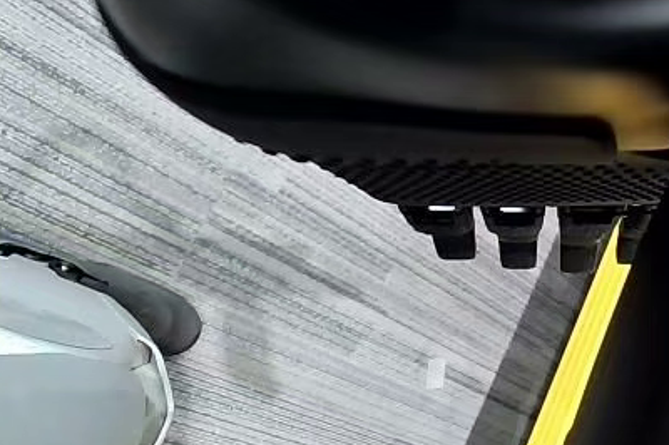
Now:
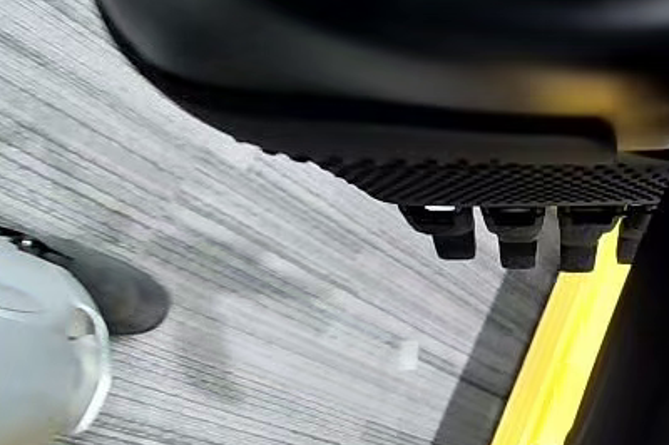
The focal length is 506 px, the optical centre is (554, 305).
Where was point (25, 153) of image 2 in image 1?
[63, 179]
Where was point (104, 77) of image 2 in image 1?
[140, 103]
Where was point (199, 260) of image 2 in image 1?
[232, 281]
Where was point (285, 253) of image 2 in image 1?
[315, 274]
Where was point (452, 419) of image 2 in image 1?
[478, 437]
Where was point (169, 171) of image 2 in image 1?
[203, 194]
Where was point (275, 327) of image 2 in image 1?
[304, 346]
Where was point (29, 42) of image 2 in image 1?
[66, 70]
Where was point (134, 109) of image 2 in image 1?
[169, 134]
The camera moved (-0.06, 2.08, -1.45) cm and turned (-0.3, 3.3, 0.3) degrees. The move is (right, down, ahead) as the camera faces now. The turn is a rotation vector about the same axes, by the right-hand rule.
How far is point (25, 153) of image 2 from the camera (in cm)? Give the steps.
Same point in image 1: (63, 179)
Lens distortion: too large to triangulate
Estimated depth ≈ 43.2 cm
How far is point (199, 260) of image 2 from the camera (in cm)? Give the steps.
Same point in image 1: (232, 281)
Lens distortion: small
Without the rotation = (232, 281) rotated by (0.3, -3.3, -0.3) degrees = (189, 279)
Shift in y = 279 - 260 = 19 px
Pixels from centre = 279 - 305 = -26 px
Depth = (focal length × move down - pixels from centre × move ahead) / shift = (506 × 2.08 - (-26) × (-1.45)) / 19 = (1052.48 - 37.7) / 19 = 1014.78 / 19 = 53.4 cm
